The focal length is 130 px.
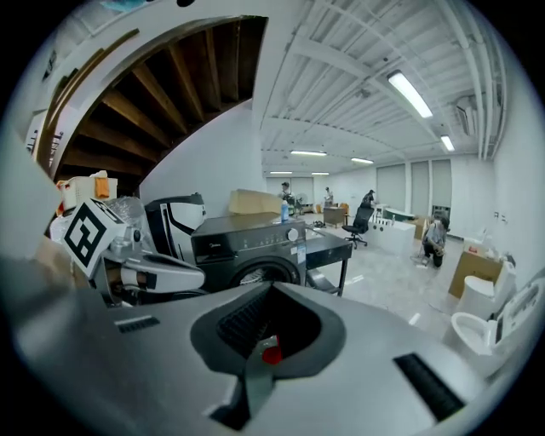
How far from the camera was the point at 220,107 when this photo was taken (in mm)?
1319

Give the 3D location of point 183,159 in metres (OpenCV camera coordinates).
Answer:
(-1.184, -0.787, 1.382)

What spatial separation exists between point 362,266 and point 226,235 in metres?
2.42

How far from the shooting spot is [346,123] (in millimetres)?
2204

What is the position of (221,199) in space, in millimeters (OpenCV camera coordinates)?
(-684, -265, 1593)

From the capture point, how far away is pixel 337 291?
3.700ft

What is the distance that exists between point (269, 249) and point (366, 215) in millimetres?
3014

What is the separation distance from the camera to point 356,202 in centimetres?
458.0

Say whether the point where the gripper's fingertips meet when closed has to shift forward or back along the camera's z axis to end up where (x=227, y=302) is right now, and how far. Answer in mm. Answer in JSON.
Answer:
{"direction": "back", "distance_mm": 40}

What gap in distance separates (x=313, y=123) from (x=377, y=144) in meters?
2.18

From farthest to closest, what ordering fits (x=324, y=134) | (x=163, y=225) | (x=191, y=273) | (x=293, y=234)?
1. (x=324, y=134)
2. (x=163, y=225)
3. (x=293, y=234)
4. (x=191, y=273)

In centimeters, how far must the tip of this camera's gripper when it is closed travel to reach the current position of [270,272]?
67.0

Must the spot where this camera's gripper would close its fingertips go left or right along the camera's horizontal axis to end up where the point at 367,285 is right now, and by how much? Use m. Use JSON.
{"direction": "right", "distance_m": 1.337}

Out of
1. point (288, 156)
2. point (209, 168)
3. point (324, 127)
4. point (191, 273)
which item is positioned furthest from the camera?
point (288, 156)

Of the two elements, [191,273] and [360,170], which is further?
[360,170]

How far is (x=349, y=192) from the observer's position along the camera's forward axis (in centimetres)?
480.2

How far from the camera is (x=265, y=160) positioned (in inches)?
170.52

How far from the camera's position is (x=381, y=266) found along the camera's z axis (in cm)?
187.0

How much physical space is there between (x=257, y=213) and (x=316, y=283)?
0.95 m

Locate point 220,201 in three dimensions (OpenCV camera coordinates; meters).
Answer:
(-0.706, -0.243, 1.590)

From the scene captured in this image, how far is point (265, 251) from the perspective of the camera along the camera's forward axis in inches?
24.07

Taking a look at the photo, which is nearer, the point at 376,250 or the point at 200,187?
the point at 200,187

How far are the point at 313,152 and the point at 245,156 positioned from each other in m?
2.56

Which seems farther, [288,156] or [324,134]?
[288,156]

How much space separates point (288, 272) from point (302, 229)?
0.27 m

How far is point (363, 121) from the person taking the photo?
78.00 inches

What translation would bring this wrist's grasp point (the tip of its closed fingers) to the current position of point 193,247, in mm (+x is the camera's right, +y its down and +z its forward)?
(-343, 66, 393)
